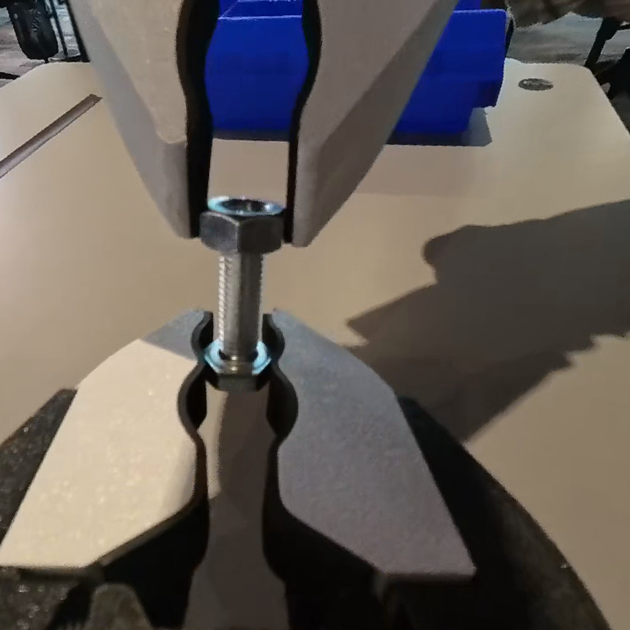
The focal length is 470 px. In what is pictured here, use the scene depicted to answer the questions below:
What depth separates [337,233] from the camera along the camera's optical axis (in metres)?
0.367

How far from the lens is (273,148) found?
0.478m

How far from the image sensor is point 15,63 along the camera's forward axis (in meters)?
3.267

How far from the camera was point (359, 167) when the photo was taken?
9.3 centimetres

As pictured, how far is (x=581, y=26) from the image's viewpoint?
11.249 ft

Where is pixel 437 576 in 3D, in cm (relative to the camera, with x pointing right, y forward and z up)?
(1.6, 6.4, -3.6)

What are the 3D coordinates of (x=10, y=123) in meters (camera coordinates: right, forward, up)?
(-0.374, 0.531, 0.232)

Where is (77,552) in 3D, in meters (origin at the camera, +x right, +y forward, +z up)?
(-0.033, 0.057, -0.033)

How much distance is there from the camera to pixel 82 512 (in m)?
0.063

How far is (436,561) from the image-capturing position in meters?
0.066

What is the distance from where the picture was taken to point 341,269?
1.095 ft

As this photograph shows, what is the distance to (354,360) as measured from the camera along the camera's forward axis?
0.352ft
